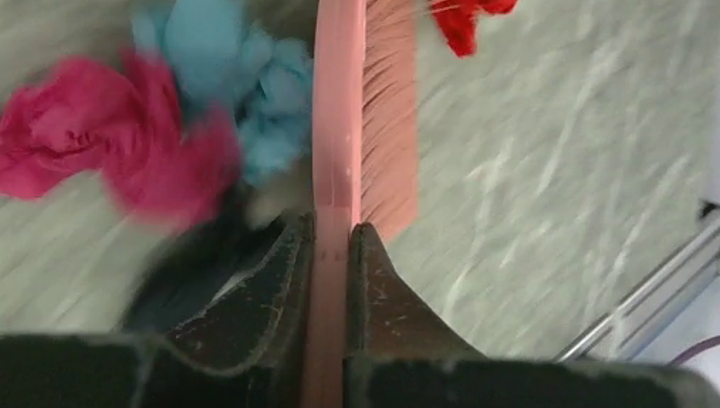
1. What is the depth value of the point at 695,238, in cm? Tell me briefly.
Looking through the camera, the point at 695,238 is about 48.9 centimeters away.
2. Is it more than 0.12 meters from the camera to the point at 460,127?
Yes
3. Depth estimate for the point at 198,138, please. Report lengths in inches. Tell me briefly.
Seen from the camera, the point at 198,138 lies at a depth of 6.5 inches.
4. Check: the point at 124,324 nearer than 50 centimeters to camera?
Yes
